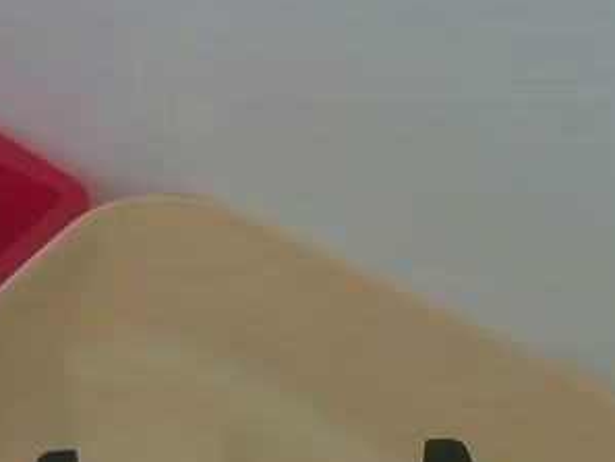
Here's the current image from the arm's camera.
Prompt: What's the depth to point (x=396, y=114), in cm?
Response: 27.0 cm

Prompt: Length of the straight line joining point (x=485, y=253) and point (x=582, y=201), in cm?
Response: 3.6 cm

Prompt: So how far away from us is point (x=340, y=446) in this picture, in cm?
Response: 32.6 cm

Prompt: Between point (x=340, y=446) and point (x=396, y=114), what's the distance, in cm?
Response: 13.6 cm

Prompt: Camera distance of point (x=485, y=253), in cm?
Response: 28.7 cm

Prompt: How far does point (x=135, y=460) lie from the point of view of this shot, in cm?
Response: 29.0 cm

